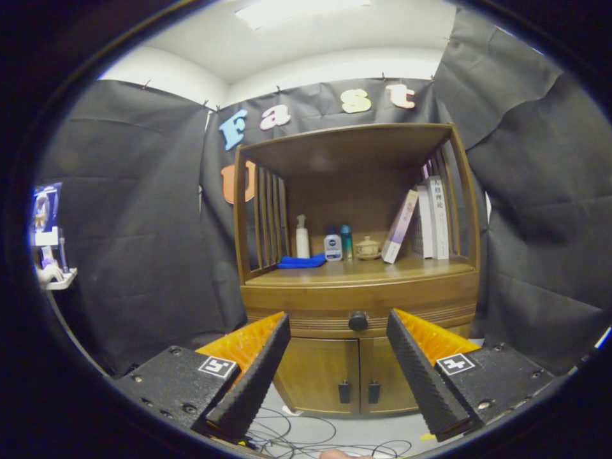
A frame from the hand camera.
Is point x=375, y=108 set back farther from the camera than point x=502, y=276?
yes
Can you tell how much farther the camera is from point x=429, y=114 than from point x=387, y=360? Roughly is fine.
0.53m
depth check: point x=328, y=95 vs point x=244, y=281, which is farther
point x=328, y=95
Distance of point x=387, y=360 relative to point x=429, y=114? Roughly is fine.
1.40m
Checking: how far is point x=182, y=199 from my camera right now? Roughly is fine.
1.10m
